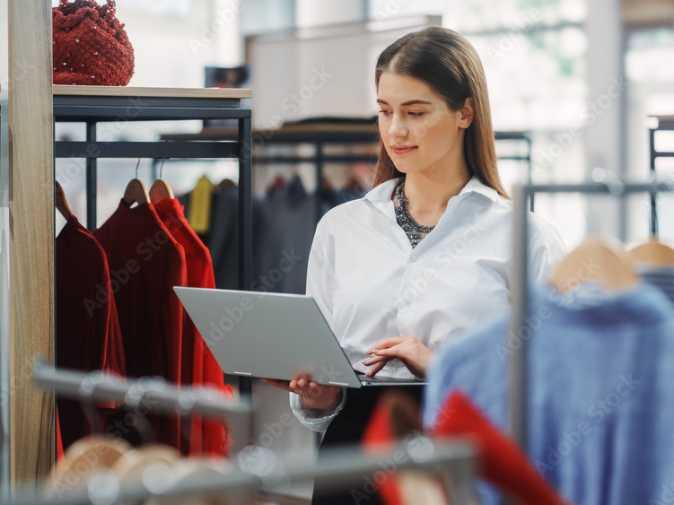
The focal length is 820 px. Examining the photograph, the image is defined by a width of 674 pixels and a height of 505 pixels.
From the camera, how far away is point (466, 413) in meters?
0.68

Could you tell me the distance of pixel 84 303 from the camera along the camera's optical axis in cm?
209

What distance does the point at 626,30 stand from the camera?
478cm

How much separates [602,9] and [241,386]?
151 inches

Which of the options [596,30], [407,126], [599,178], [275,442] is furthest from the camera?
[596,30]

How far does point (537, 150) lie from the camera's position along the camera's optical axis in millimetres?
5015

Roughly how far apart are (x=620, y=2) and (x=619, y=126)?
74cm

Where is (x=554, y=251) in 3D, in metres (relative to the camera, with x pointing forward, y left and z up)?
(1.60, -0.42, 0.00)

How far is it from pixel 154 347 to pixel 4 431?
0.62 meters

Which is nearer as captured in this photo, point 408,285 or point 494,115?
point 408,285

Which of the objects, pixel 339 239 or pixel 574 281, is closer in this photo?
pixel 574 281

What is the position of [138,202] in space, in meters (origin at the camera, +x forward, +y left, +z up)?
(2.35, 0.57, 0.14)

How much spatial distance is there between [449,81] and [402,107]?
0.35 feet

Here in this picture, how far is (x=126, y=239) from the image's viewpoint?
2241mm

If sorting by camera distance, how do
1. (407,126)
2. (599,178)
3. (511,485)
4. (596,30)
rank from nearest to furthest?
(511,485), (599,178), (407,126), (596,30)

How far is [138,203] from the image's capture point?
7.71ft

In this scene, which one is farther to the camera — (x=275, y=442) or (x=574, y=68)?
(x=574, y=68)

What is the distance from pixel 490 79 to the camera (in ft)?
16.8

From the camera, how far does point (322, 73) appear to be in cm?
509

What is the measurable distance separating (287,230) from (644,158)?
7.43 feet

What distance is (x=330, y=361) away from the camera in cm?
132

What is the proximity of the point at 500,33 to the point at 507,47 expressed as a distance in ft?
0.40

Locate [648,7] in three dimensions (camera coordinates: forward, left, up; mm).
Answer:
(4718, -1788, 1406)
